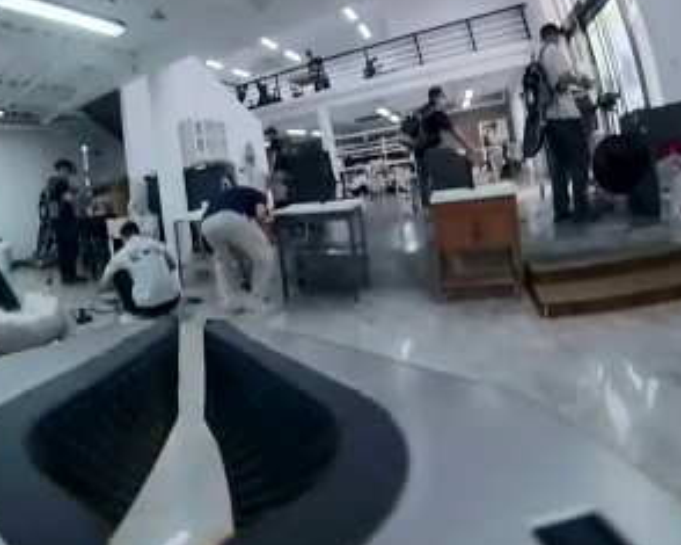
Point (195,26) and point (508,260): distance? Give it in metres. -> 3.82
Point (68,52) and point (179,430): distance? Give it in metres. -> 3.87
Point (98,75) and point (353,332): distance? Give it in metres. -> 4.44
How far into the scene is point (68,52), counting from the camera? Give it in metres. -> 2.46
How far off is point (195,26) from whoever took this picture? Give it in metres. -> 2.97
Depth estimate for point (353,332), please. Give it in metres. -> 2.59
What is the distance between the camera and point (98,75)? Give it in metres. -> 3.37
